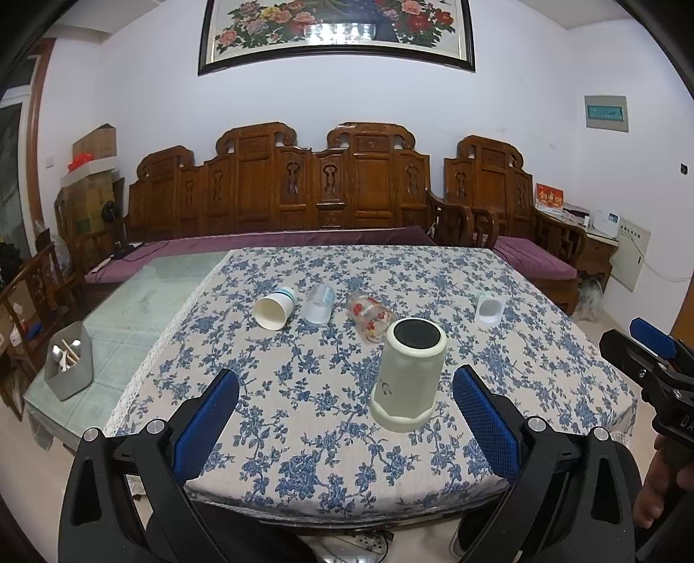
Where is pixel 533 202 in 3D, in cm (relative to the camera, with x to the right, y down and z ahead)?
(130.4, -64.4, 144.9)

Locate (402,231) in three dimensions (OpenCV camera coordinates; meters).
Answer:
(0.309, -0.348, 1.434)

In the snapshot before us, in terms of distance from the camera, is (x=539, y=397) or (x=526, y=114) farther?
(x=526, y=114)

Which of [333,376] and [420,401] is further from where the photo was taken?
[333,376]

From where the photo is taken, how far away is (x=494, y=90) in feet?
3.878

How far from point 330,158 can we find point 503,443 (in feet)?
5.211

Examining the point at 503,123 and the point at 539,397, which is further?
the point at 503,123

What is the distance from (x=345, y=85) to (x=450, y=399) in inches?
65.41

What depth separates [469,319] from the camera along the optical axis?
53.5 centimetres

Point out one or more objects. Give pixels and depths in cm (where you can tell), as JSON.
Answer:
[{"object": "pale green cup", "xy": [410, 375], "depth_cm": 26.7}, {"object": "small white cup", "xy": [489, 309], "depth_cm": 50.7}, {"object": "grey utensil holder", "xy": [70, 368]}, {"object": "floral tablecloth", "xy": [304, 390], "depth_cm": 37.8}, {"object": "white paper cup", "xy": [274, 309], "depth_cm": 48.9}, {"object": "carved wooden sofa", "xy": [278, 191], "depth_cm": 145.0}]

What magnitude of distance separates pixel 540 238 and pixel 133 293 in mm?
2123

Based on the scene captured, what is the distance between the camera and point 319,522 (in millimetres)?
232

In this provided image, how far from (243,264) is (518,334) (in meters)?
0.760

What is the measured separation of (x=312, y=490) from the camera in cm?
24.0

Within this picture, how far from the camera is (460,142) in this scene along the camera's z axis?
1.367 metres

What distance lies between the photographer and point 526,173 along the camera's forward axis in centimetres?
139.5

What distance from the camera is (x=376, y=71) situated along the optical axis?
3.881ft

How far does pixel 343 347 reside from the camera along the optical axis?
463mm
